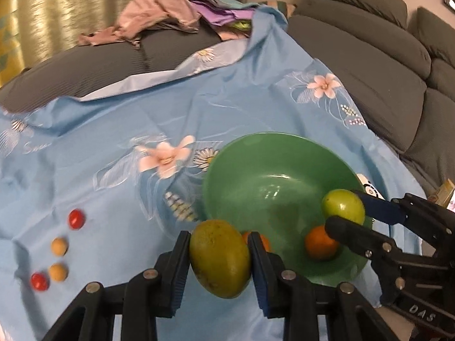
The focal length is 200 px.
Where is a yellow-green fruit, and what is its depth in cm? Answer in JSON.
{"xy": [218, 250], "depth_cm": 9.3}
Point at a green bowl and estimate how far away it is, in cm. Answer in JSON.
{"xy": [267, 182], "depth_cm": 29.5}
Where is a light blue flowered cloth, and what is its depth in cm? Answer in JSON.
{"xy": [129, 157], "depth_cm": 28.5}
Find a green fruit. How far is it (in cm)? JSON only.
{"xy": [342, 202], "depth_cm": 12.1}
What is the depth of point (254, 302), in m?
0.17
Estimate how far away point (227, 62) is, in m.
0.51
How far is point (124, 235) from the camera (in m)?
0.24
